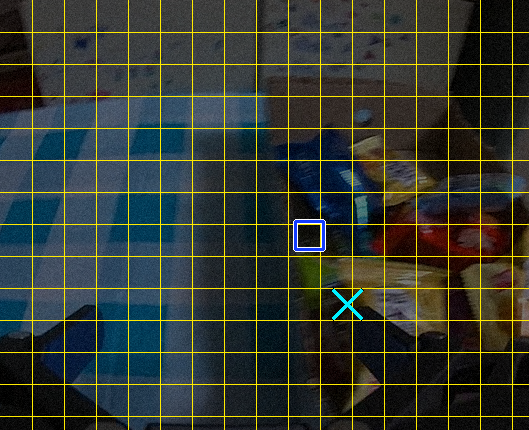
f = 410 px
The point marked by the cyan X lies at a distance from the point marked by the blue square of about 9.4 cm.
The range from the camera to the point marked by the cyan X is 20.8 cm.
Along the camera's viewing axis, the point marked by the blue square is 29.6 cm out.
